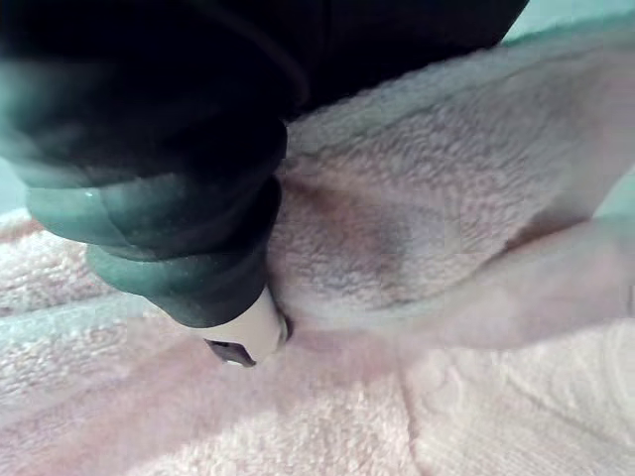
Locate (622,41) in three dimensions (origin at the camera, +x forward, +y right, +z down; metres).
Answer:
(0.096, 0.104, -0.069)

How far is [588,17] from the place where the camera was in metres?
0.09

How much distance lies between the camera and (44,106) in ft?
0.12

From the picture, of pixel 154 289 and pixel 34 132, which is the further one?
pixel 154 289

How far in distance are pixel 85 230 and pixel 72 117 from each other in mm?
22

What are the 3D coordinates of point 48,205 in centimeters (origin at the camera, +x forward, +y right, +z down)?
(5.2, -4.5, -0.7)

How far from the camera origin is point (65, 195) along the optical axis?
50 mm

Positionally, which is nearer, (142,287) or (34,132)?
(34,132)

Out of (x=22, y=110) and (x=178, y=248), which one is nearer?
(x=22, y=110)

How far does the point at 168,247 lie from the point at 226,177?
0.02 m

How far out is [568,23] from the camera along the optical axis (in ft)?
0.28

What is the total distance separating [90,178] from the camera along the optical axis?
1.82 inches

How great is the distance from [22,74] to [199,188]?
0.02 metres

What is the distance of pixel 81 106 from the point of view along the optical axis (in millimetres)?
38

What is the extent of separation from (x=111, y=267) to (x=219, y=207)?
0.03 m

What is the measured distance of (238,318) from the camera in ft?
0.24

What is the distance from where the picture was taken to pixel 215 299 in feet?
0.22

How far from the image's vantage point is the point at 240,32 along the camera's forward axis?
44 millimetres

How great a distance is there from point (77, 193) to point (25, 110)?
1.7cm

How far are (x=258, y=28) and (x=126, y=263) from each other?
4.7 cm

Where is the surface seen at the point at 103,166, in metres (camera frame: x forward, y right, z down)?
(0.044, -0.030, -0.012)
